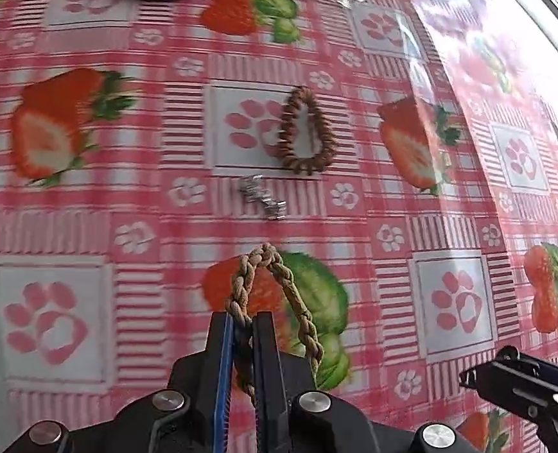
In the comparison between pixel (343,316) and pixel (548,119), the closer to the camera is pixel (343,316).
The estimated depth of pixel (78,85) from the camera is 225 millimetres.
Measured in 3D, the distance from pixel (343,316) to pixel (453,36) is 328 millimetres.
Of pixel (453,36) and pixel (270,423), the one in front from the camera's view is pixel (270,423).
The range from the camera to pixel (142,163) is 221 millimetres.
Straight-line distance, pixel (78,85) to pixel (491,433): 376 millimetres.
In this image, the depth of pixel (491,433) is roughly 228 millimetres.
